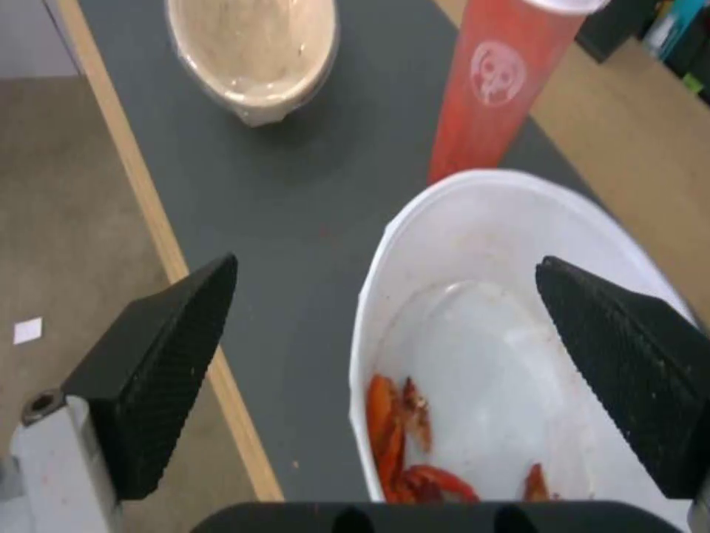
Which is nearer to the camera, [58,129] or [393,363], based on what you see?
[393,363]

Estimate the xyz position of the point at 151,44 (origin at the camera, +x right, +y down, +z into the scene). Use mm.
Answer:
(-219, -175, 382)

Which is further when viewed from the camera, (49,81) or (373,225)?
(49,81)

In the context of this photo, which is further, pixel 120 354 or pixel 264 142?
pixel 264 142

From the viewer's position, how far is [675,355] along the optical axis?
0.072 metres

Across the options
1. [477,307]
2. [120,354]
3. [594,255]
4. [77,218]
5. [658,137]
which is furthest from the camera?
[77,218]

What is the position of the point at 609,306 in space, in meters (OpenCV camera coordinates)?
(0.063, 0.008, 0.088)

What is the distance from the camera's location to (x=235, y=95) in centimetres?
28.6

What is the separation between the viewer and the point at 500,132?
283 millimetres

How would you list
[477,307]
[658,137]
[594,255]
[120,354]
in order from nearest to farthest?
[120,354] < [594,255] < [477,307] < [658,137]

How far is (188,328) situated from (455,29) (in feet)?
1.585

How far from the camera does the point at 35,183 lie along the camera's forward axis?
1139 millimetres

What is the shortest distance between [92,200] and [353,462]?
4.116 feet

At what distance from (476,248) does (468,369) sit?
7.6cm

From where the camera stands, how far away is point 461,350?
0.304 metres

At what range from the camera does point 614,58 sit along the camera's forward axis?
50.6cm

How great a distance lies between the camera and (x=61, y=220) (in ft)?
3.635

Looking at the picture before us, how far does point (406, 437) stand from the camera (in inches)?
10.67

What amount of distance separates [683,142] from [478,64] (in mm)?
397

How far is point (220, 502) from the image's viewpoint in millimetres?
927

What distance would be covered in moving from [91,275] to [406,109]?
108.8cm

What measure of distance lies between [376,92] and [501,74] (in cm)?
18.6

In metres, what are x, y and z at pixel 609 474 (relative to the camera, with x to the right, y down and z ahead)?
(0.184, 0.115, 0.257)
